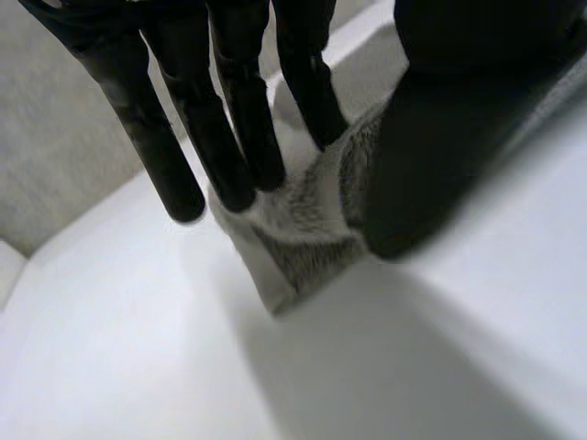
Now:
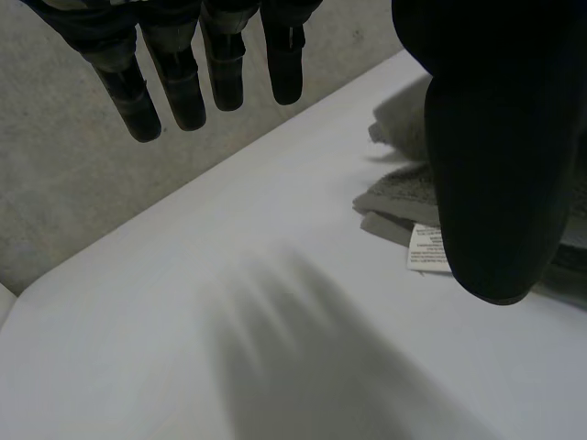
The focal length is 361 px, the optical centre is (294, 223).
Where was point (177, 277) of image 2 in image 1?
[160, 225]
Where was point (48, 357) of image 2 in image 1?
[51, 302]
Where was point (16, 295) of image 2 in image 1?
[27, 258]
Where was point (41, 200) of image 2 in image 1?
[40, 167]
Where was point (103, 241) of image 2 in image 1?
[102, 204]
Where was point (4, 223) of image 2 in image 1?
[8, 191]
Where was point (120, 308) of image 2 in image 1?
[111, 256]
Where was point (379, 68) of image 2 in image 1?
[364, 14]
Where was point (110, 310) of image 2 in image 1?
[103, 259]
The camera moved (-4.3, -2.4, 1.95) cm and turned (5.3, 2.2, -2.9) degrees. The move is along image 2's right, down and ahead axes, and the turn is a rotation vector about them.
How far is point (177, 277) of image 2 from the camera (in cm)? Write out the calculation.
Match in image 1: (160, 225)
Lens distortion: small
Without the rotation = (160, 225) rotated by (-5.3, -2.2, 2.9) degrees = (143, 251)
Disparity in x = 143 - 177 = -34 px
Pixels from centre = 143 - 294 = -151 px
Depth = (focal length · move right - pixels from centre · move ahead) / disparity = (361 · (-4.3) - (-151) · 1.95) / (-34) = (-1552.3 - (-294.45)) / (-34) = -1257.85 / (-34) = 37.0 cm
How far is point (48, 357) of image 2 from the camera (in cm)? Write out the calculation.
Match in image 1: (51, 302)
Lens distortion: small
Without the rotation = (51, 302) rotated by (-5.3, -2.2, 2.9) degrees = (19, 327)
Disparity in y = 327 - 357 = -30 px
Pixels from centre = 327 - 223 = 104 px
Depth = (focal length · move down - pixels from centre · move ahead) / disparity = (361 · (-2.4) - 104 · 1.95) / (-30) = (-866.4 - 202.8) / (-30) = -1069.2 / (-30) = 35.6 cm
